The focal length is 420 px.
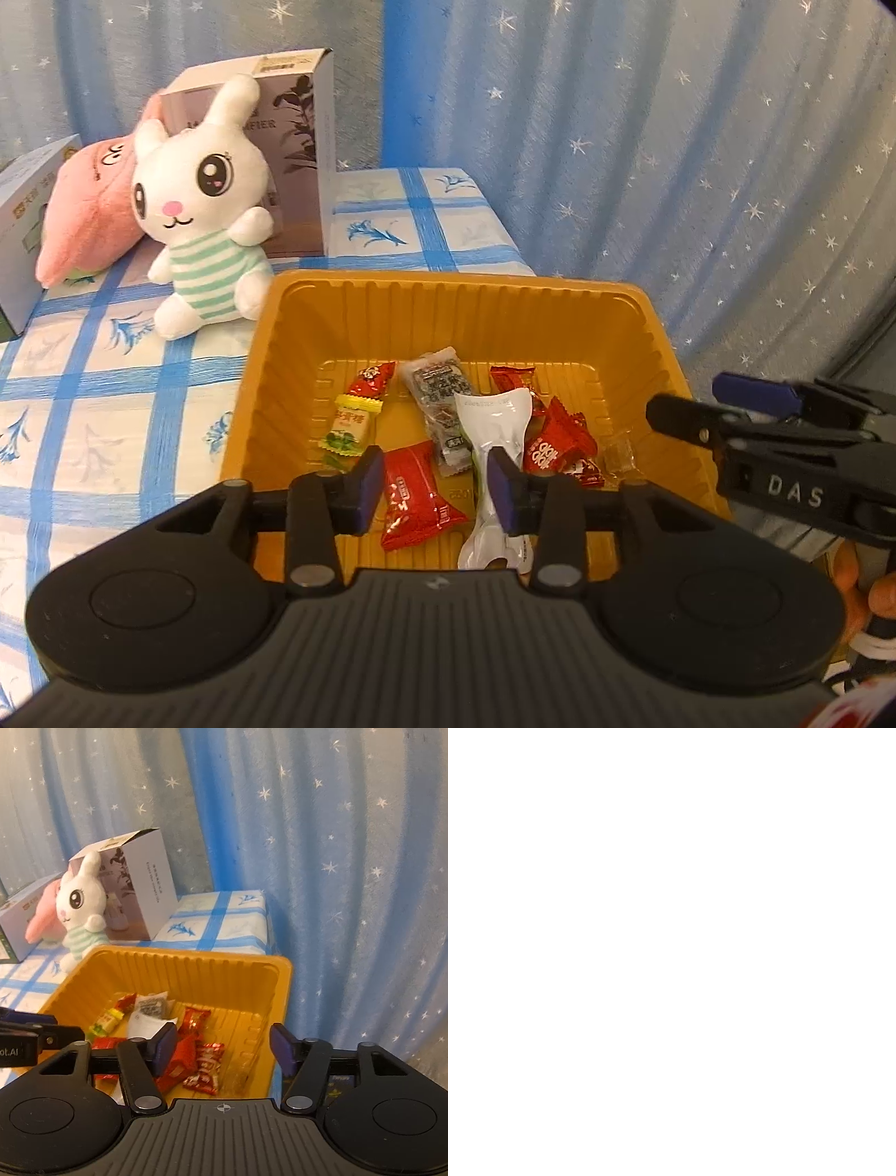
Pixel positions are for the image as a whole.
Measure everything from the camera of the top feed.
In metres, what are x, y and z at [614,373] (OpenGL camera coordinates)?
(0.129, -0.008, -0.311)

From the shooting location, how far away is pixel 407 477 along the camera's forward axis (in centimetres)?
22.9

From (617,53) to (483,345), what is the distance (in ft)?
1.413

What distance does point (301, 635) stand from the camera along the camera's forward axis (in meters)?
0.047

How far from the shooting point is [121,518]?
0.209 metres

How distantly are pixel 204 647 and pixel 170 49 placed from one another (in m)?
0.692

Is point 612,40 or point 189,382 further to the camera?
point 612,40

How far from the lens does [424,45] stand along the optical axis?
42.5 cm

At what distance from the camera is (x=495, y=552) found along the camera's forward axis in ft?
0.708

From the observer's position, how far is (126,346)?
292mm

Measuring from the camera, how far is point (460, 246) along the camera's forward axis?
421 mm

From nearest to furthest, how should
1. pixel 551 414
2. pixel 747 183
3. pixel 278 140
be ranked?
pixel 551 414
pixel 278 140
pixel 747 183

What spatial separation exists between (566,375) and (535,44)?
1.321ft

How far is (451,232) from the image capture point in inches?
17.17

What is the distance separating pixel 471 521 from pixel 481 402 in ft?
0.241

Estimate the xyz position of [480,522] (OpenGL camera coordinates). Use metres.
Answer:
(0.019, -0.089, -0.227)

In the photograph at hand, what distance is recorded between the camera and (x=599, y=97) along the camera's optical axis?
1.462ft

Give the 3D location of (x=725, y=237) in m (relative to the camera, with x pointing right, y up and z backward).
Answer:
(0.503, 0.224, -0.613)

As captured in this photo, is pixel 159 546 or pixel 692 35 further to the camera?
pixel 692 35

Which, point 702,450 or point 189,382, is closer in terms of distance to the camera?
point 702,450

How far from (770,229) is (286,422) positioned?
812mm

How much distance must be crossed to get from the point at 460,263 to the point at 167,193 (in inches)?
10.59

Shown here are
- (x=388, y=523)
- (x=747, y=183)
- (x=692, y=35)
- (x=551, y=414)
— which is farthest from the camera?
(x=747, y=183)
